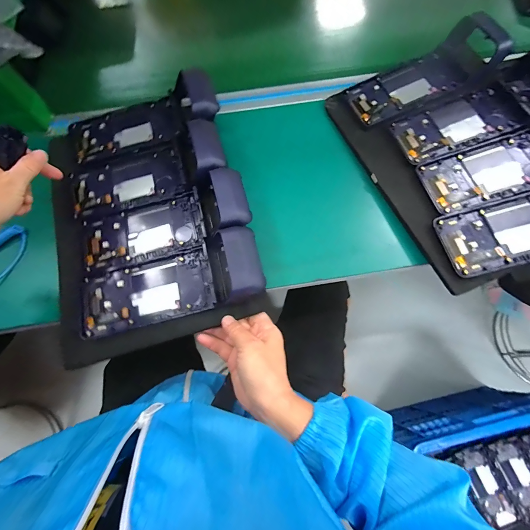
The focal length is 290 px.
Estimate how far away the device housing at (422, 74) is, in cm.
43.0
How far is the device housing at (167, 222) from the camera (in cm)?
38.0
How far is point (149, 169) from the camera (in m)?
0.370
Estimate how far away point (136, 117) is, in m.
0.398
